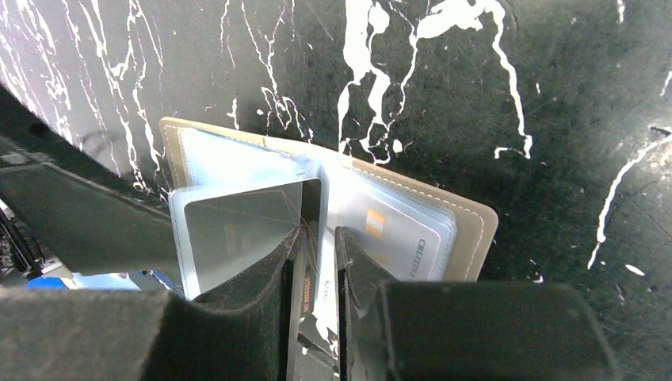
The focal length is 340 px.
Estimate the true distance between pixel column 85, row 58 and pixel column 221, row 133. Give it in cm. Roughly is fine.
15cm or so.
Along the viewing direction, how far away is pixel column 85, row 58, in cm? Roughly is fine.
Maybe 25cm.
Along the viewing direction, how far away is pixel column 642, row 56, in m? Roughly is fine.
0.08m or so.
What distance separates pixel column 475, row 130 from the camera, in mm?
About 108mm from the camera.
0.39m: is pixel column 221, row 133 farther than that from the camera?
no
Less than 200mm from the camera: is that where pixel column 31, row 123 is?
yes
